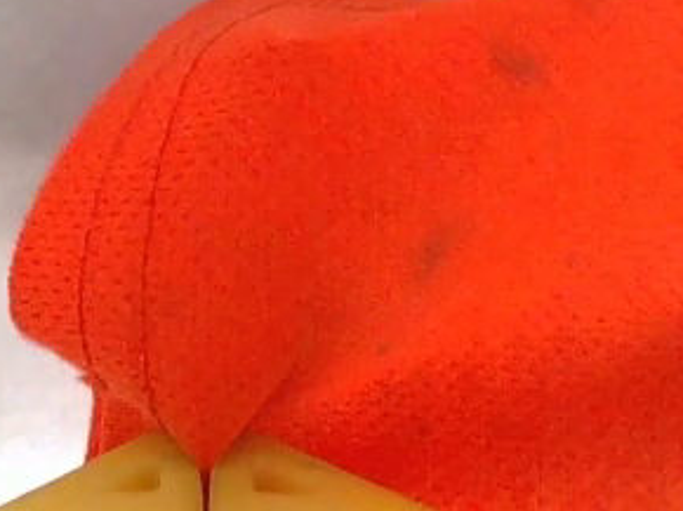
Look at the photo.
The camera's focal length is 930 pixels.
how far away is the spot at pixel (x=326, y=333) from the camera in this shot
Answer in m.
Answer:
Maybe 0.102 metres.
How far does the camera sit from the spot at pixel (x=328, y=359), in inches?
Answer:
4.0 inches or so.
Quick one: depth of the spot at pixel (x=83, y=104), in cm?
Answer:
It's roughly 12.9 centimetres from the lens.
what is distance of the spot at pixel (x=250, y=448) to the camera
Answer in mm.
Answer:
The camera is 88 millimetres from the spot at pixel (x=250, y=448).
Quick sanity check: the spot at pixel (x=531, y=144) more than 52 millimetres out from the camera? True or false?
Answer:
True
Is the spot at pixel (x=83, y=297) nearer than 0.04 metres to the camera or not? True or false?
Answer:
False
